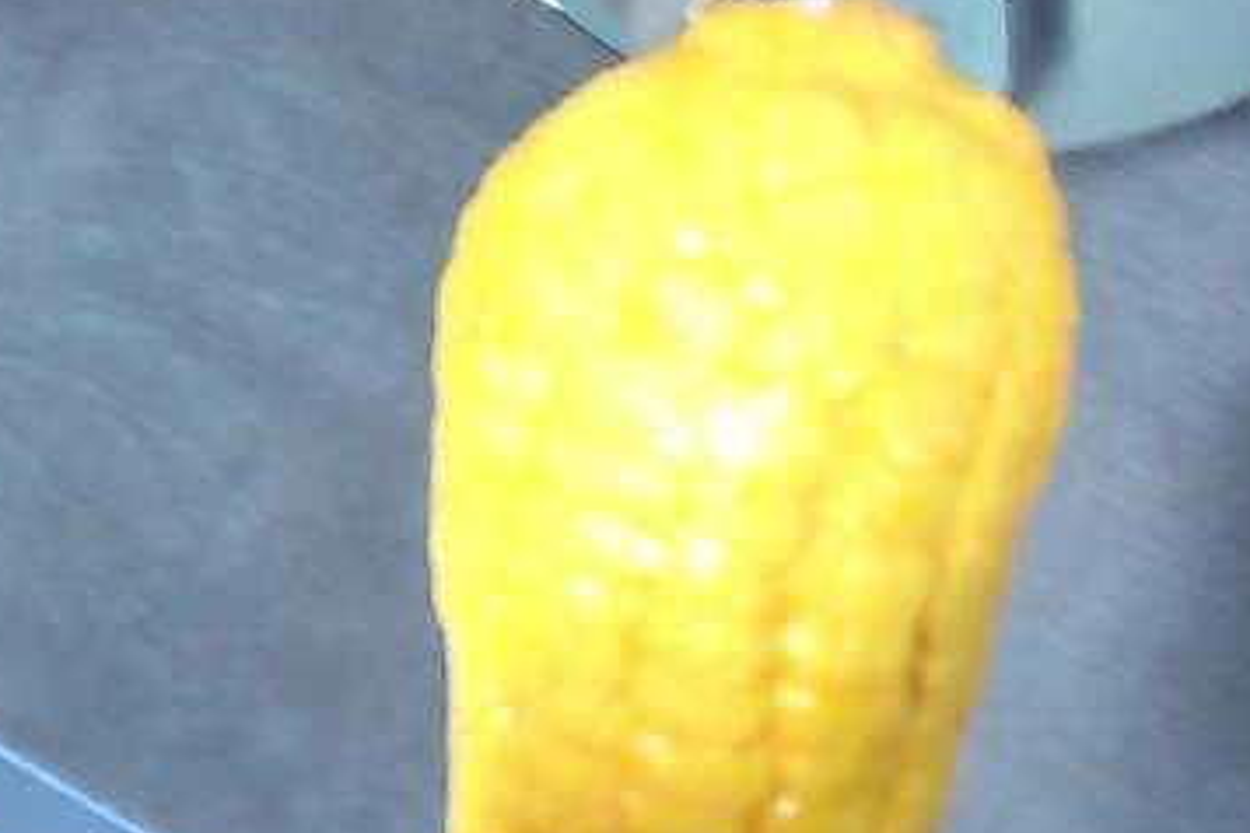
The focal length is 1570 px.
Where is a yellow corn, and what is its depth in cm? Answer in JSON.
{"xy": [758, 334], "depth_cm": 9.0}
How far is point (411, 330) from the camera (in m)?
0.36
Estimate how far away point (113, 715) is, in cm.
35.9
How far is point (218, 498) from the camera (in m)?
0.36
